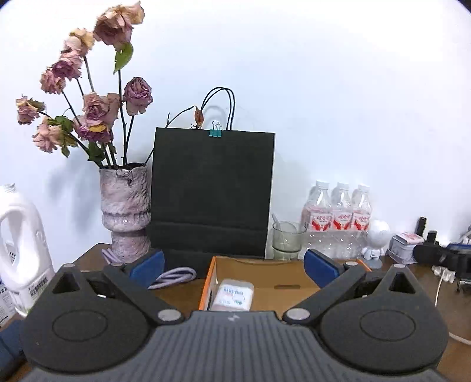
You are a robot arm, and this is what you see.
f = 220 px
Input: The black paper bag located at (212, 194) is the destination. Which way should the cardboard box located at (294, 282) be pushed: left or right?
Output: Left.
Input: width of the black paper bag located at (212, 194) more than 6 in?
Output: Yes.
